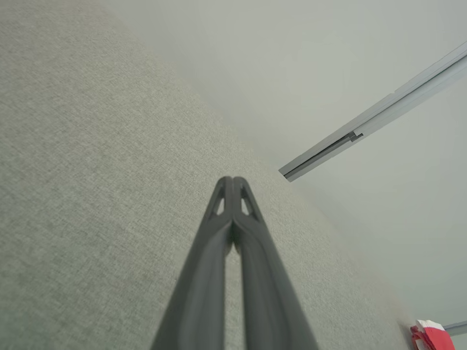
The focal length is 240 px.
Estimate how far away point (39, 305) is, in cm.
11.5
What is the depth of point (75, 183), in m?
0.16
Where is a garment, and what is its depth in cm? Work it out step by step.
Pixel: (431, 335)
Edge pixels: (411, 334), (449, 334)
Size in the image = 449 − 411 = 38 px
Actual size ≈ 6.9 cm
Depth = focal length × actual size ÷ size in the image = 240 × 6.9 ÷ 38 = 43.6 cm
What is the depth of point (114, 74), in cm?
25.2
